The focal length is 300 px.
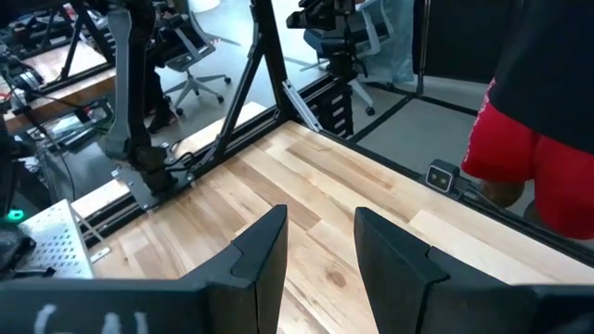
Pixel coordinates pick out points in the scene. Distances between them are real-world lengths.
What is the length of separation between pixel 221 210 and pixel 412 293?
0.586m

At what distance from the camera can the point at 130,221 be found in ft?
2.092

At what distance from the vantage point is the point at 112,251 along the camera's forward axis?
58.3 cm

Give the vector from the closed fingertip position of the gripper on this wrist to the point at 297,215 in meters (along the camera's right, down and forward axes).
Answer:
(-0.013, 0.069, 0.466)

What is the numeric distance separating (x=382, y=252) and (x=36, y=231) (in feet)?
1.876

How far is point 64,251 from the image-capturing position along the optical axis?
415 mm

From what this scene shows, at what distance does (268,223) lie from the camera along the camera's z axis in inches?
3.48

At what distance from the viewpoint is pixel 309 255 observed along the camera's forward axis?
0.507m

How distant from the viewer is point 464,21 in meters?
2.057

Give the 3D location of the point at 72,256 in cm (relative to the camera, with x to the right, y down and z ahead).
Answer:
(-31.0, 11.9, 40.8)

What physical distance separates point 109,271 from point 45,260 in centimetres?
15.4

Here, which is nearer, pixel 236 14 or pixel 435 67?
pixel 435 67

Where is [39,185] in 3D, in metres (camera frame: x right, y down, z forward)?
(-1.558, 0.094, 1.785)

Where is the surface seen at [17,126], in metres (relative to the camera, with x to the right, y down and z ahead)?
(-1.141, -0.174, 1.206)

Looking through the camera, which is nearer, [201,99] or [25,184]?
[25,184]

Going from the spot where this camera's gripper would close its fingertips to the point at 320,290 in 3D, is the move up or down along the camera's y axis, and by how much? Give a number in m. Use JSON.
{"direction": "down", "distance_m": 0.166}

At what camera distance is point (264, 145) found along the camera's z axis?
2.506 feet

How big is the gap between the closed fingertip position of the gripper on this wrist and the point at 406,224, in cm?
45.2

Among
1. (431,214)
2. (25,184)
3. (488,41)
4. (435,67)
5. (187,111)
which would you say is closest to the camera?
(431,214)

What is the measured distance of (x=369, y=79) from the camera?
8.593 ft

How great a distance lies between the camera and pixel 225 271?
61mm

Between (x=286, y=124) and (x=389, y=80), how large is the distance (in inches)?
78.92

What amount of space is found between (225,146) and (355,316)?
18.69 inches

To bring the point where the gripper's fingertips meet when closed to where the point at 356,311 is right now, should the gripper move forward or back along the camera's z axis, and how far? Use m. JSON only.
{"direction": "forward", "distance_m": 0.316}

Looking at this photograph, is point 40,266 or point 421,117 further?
point 421,117

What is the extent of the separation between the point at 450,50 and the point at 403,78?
1.291 feet

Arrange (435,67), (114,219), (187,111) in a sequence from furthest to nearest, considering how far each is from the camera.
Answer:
1. (187,111)
2. (435,67)
3. (114,219)
